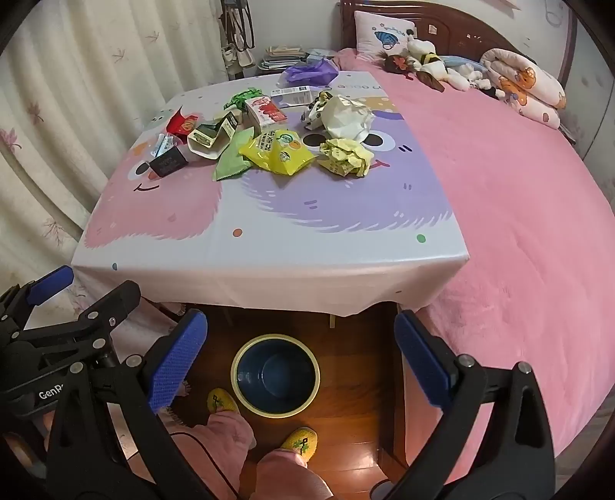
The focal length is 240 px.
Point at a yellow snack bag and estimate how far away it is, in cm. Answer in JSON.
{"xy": [275, 152], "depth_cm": 32.0}
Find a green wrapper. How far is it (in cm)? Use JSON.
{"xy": [231, 164], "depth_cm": 33.5}
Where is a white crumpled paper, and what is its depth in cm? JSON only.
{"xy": [346, 117], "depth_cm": 32.5}
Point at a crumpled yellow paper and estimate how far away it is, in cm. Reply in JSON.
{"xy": [346, 156], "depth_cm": 29.9}
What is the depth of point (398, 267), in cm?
25.4
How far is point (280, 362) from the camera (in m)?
0.756
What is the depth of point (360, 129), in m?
0.326
